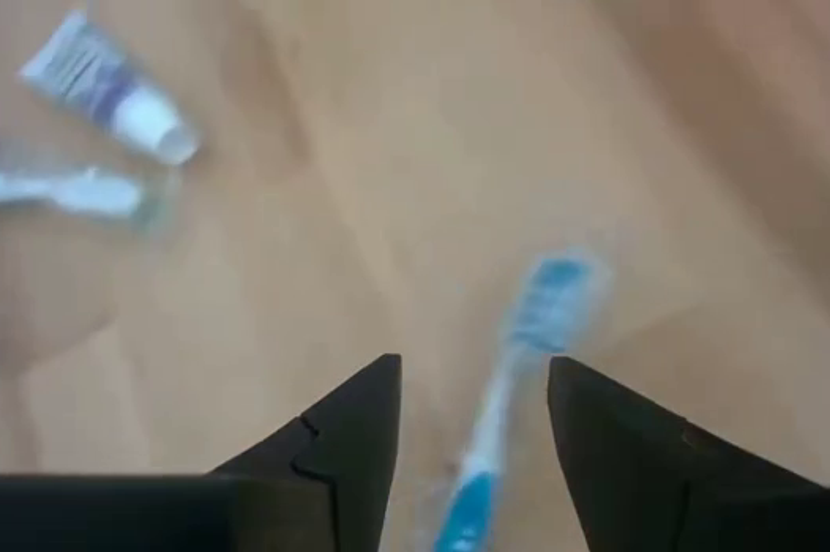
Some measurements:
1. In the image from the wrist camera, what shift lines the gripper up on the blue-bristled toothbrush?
2.8 cm to the right, 0.1 cm up
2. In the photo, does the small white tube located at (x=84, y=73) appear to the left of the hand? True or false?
true
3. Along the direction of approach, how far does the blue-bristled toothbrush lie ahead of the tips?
5.2 cm
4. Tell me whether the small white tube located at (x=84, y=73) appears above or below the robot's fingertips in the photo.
above
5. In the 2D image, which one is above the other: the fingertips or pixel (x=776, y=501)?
the fingertips
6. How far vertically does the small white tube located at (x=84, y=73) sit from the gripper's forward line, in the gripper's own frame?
6.4 cm up
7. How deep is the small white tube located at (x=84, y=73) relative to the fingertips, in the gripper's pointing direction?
11.0 cm
